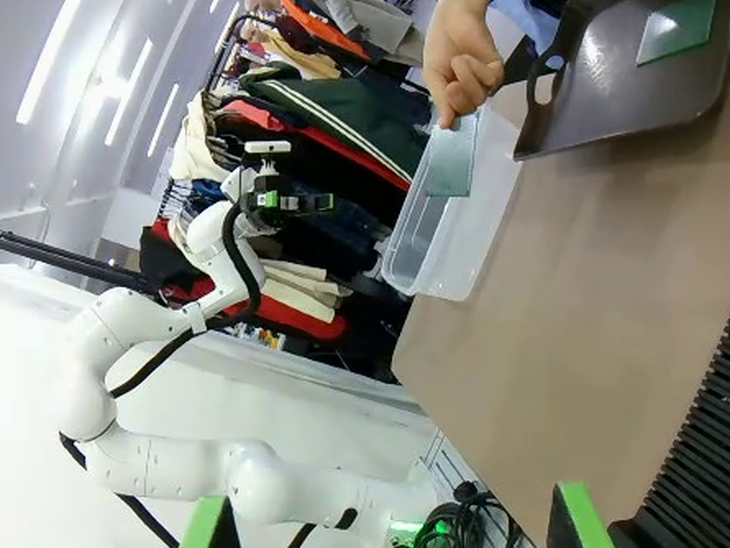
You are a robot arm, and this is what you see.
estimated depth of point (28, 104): 2.93 m
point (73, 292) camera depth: 2.20 m
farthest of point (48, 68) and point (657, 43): Point (48, 68)
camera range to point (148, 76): 5.75 m
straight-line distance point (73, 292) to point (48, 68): 1.69 m
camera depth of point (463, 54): 0.56 m
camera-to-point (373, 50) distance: 3.34 m
